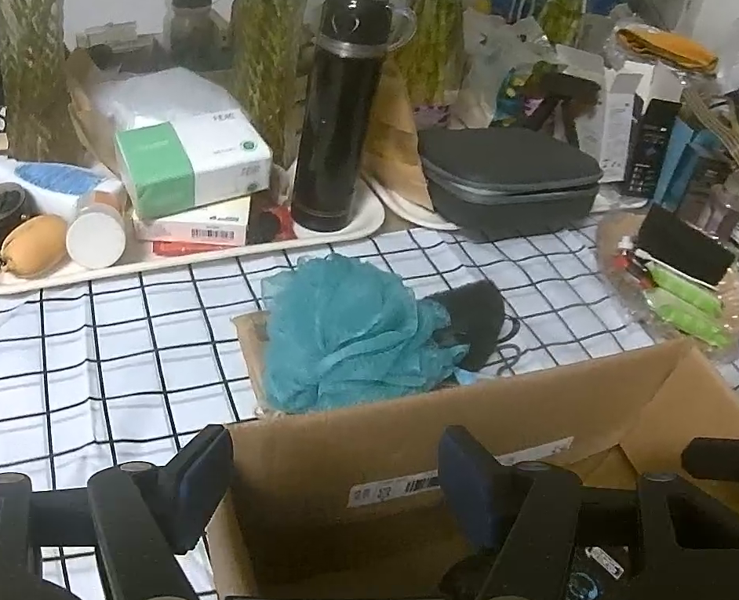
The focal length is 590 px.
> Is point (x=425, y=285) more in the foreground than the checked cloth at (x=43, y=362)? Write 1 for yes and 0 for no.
0
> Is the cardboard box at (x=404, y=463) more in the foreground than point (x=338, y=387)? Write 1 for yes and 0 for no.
1
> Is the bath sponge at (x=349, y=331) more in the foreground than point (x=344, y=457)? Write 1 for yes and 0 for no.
0
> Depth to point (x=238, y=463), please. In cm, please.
21.5 cm, roughly.
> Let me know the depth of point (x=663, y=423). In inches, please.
Its depth is about 12.1 in.
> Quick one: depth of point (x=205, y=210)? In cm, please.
53.2 cm or so.
